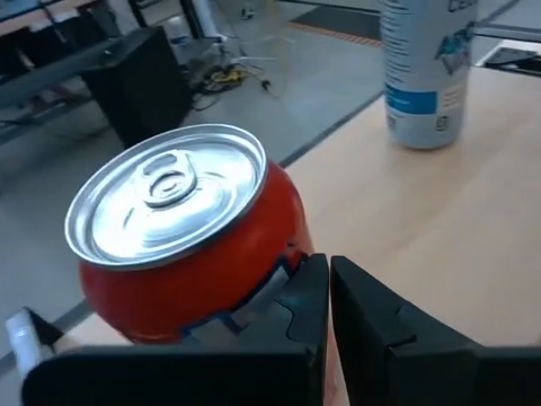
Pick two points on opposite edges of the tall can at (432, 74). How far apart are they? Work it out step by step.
Real size: about 5.1 cm
Edge pixels: (386, 74), (467, 74)
Apparent size = 467 - 386 = 81 px
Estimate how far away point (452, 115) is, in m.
0.251
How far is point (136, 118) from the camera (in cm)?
208.7
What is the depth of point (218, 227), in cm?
9.6
